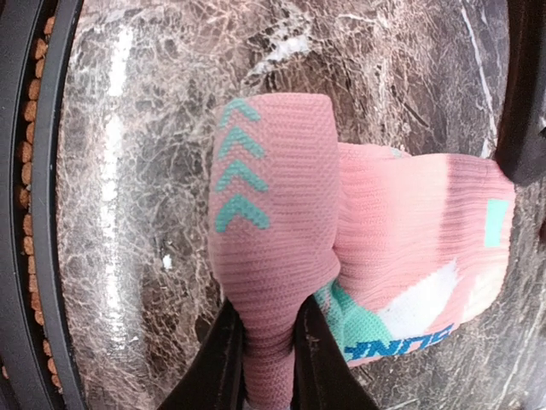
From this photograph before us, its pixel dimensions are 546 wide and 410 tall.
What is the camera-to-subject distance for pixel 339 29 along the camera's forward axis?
0.104m

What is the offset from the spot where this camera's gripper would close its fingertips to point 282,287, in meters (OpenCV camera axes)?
(0.003, -0.010, -0.010)

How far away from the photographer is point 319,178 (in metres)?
0.075

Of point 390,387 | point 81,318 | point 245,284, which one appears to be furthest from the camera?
point 390,387

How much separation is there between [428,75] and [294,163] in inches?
3.97

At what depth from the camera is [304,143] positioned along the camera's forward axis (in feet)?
0.234

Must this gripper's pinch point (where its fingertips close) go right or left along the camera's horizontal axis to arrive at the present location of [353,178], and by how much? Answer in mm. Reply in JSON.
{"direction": "right", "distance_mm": 28}

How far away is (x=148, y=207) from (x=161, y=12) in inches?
2.82

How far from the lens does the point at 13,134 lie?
0.077 meters

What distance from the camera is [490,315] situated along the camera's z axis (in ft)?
0.488

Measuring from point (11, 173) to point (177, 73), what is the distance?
0.236ft

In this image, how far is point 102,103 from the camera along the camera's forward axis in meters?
0.086

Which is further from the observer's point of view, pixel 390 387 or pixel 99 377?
pixel 390 387

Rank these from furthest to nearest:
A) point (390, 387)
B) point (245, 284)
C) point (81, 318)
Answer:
point (390, 387)
point (81, 318)
point (245, 284)

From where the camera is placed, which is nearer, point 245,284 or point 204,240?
point 245,284

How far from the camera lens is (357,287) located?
9.4cm

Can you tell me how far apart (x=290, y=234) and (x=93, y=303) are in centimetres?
7.7

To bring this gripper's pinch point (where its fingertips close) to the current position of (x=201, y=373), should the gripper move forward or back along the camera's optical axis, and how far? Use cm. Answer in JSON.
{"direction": "back", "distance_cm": 3.4}

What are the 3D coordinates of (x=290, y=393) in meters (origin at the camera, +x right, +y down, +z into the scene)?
(0.008, 0.057, 0.076)

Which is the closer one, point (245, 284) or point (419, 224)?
point (245, 284)

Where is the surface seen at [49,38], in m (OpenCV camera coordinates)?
(-0.081, -0.063, 0.077)

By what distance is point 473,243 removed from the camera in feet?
0.333

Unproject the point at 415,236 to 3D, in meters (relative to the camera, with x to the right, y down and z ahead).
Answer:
(0.055, 0.011, 0.097)

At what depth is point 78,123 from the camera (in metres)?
0.084

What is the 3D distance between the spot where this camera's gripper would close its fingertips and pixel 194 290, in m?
0.032

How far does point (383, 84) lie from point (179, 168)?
9.0cm

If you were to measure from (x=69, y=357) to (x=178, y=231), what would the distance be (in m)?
0.072
